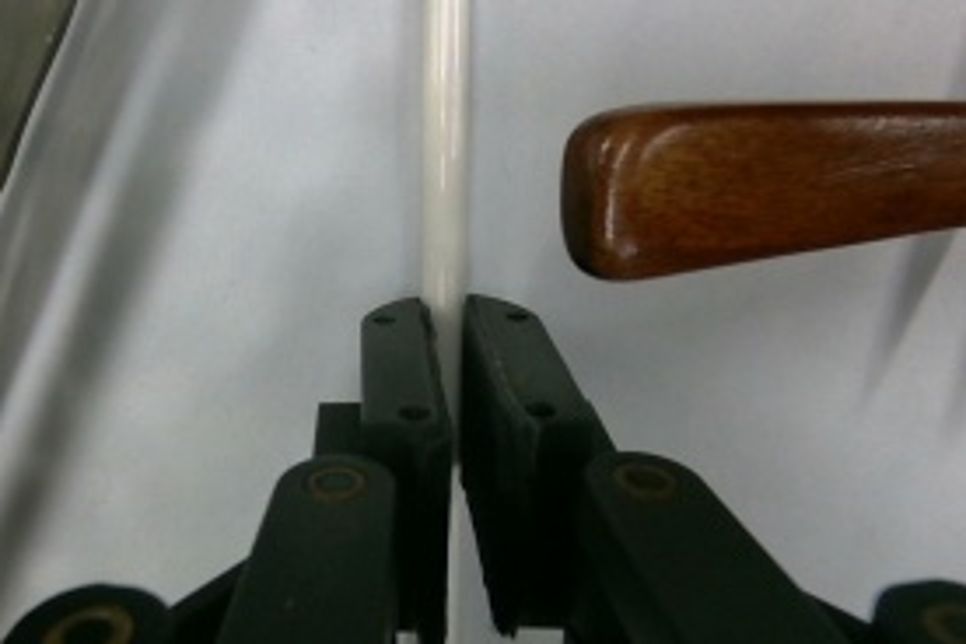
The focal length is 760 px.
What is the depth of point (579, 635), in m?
0.074
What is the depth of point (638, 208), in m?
0.066
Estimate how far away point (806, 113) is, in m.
0.072
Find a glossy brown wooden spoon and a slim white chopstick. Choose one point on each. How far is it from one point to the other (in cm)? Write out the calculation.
Glossy brown wooden spoon: pixel (848, 183), depth ≈ 7.3 cm
Slim white chopstick: pixel (446, 99), depth ≈ 10.6 cm
Difference in the image plane ≈ 4.0 cm
Depth difference = 10.6 - 7.3 = 3.3 cm
Straight-line distance = √(difference in the image plane² + depth difference²) = √(4.0² + 3.3²) = 5.2 cm
